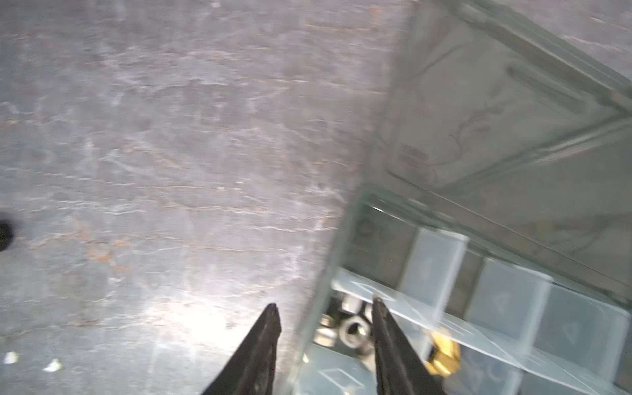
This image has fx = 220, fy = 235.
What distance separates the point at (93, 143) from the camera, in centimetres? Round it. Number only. 18
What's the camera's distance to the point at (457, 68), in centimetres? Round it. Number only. 22
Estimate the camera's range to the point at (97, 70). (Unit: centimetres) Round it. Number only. 18
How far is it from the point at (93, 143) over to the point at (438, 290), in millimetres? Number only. 284
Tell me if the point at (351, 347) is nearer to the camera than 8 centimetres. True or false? False.
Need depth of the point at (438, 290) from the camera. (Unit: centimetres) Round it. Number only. 16
